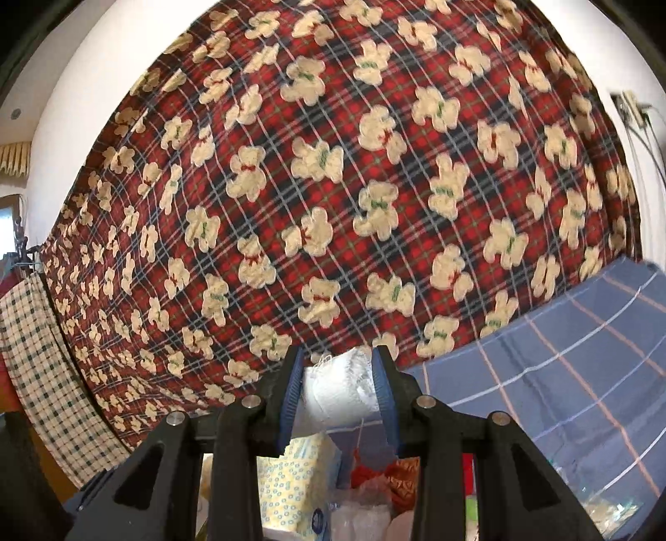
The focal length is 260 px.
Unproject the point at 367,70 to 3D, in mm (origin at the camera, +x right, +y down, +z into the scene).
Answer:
(44, -298, 258)

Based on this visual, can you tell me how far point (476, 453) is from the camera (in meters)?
0.061

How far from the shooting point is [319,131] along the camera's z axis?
0.957 feet

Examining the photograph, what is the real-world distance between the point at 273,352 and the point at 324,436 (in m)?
0.187

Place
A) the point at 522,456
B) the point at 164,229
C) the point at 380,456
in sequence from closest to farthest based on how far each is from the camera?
the point at 522,456 → the point at 380,456 → the point at 164,229

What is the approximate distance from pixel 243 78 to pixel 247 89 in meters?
0.035

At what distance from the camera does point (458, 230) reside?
312 millimetres

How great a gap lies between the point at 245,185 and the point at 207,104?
192 mm

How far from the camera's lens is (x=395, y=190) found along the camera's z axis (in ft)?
1.007

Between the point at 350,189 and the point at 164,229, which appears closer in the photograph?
the point at 350,189

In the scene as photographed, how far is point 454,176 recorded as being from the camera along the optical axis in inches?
11.45

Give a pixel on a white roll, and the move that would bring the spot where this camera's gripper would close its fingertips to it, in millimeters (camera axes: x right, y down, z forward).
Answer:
(339, 391), offset (1, 12, -19)

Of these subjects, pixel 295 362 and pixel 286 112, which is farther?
pixel 286 112

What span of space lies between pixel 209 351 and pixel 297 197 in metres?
0.309

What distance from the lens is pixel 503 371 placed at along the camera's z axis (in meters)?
0.257

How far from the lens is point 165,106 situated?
0.983 feet

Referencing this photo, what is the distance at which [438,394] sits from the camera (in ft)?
0.948

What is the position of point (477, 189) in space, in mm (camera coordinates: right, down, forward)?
(190, -131, 288)
